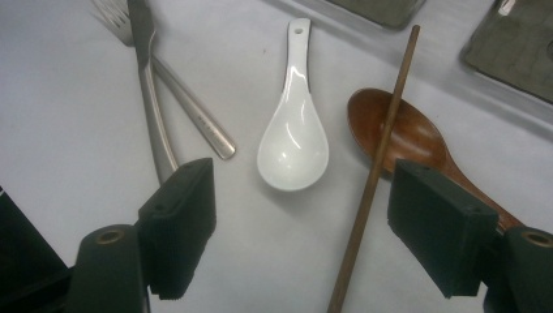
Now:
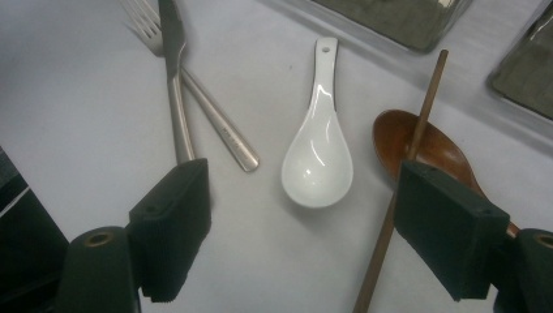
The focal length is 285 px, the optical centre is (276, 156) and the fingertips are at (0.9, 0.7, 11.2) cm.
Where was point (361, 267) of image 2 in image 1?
[340, 247]
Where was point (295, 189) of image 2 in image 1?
[272, 174]
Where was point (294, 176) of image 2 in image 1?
[270, 161]
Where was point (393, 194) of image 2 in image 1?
[370, 175]
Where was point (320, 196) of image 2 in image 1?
[296, 178]
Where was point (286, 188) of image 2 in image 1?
[263, 173]
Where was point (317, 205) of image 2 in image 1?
[294, 188]
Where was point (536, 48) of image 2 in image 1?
[505, 20]
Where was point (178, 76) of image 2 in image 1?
[149, 65]
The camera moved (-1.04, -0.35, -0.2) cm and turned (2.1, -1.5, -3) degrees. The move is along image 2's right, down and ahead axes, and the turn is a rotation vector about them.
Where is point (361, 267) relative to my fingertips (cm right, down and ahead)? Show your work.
Match in image 1: (340, 247)
Lens distortion: small
Corrected for the turn = (340, 247) rotated by (-2.1, 1.5, 3) degrees = (344, 263)
Parallax in x = 344 - 361 = -17 px
Pixels from centre = 344 - 276 = 68 px
Depth = (focal length · move right - pixels from centre · move ahead) / parallax = (285 · (-1.04) - 68 · (-0.2)) / (-17) = (-296.4 - (-13.6)) / (-17) = -282.8 / (-17) = 16.6 cm
Right of the camera = (x - centre x) · depth / focal length = (361 - 276) · 16.6 / 285 = 5.0 cm
Down from the camera = (y - centre y) · depth / focal length = (267 - 156) · 16.6 / 285 = 6.5 cm
From the fingertips = (right, down, depth) - fingertips = (5.0, 6.5, 16.6) - (0.9, 0.7, 11.2) = (4.1, 5.8, 5.4) cm
Between the fingers? no
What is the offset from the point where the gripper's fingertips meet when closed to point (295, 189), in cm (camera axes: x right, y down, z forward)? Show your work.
Match in image 1: (272, 174)
Lens distortion: small
Corrected for the turn = (272, 174) rotated by (-2.1, 1.5, 3) degrees = (278, 184)
Parallax in x = 278 - 295 = -17 px
Pixels from centre = 278 - 276 = 2 px
Depth = (focal length · move right - pixels from centre · move ahead) / parallax = (285 · (-1.04) - 2 · (-0.2)) / (-17) = (-296.4 - (-0.4)) / (-17) = -296 / (-17) = 17.4 cm
Right of the camera = (x - centre x) · depth / focal length = (295 - 276) · 17.4 / 285 = 1.2 cm
Down from the camera = (y - centre y) · depth / focal length = (189 - 156) · 17.4 / 285 = 2.0 cm
From the fingertips = (right, down, depth) - fingertips = (1.2, 2.0, 17.4) - (0.9, 0.7, 11.2) = (0.3, 1.3, 6.2) cm
Between the fingers? no
